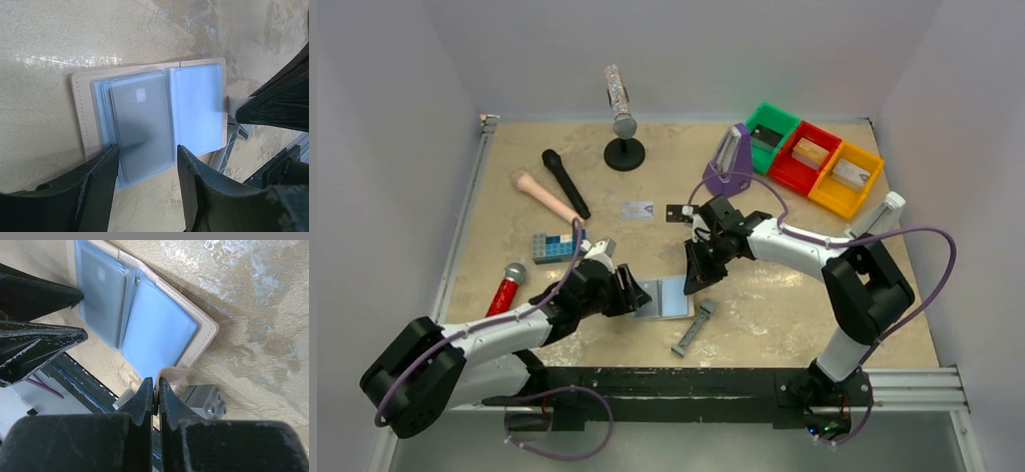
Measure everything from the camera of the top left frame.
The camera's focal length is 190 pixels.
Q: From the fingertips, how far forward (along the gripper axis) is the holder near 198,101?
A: about 0.060 meters
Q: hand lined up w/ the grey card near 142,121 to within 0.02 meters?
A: yes
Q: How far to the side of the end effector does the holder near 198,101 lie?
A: right by 0.050 meters
